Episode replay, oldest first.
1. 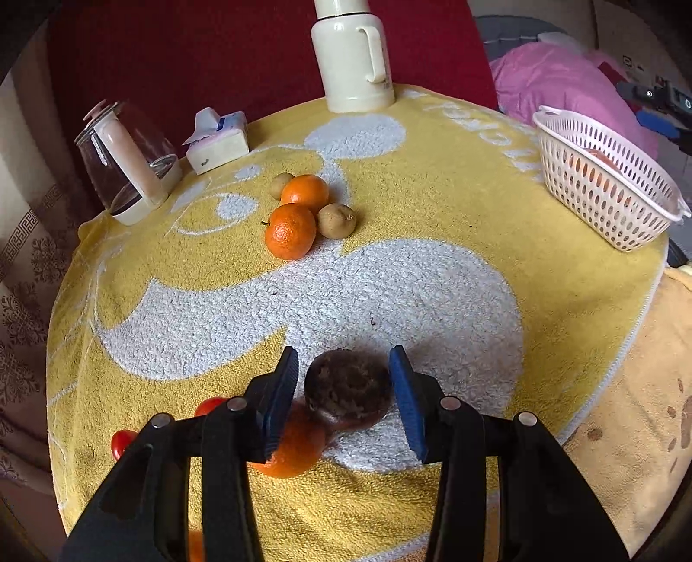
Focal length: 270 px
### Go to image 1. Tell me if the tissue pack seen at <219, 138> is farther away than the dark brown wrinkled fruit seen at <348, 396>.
yes

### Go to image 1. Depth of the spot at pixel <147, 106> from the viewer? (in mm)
544

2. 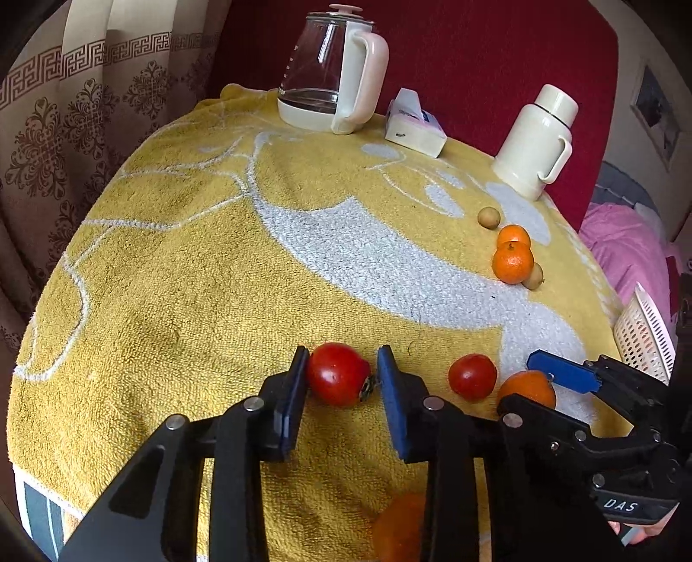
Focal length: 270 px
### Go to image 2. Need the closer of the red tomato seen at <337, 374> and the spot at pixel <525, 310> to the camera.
red tomato seen at <337, 374>

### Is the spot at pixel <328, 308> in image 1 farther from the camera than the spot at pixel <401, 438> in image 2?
yes

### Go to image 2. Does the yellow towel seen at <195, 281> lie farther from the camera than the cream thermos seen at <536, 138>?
no

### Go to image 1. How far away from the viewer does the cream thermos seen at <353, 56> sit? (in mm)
297

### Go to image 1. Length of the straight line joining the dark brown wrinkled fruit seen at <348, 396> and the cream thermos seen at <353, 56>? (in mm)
443

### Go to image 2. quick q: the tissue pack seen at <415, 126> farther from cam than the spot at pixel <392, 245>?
yes

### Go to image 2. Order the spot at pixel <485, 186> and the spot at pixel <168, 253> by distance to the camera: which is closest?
spot at pixel <168, 253>

